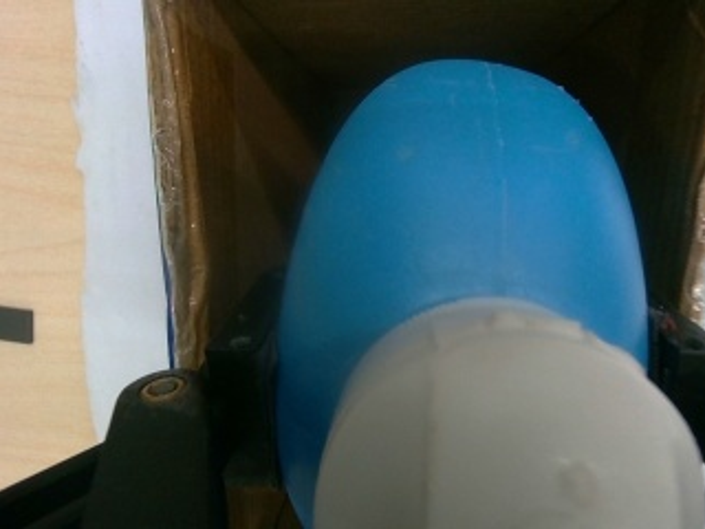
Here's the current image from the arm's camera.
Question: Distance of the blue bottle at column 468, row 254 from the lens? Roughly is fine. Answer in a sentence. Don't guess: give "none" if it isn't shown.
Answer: From where the picture was taken, the blue bottle at column 468, row 254 is about 3 inches away.

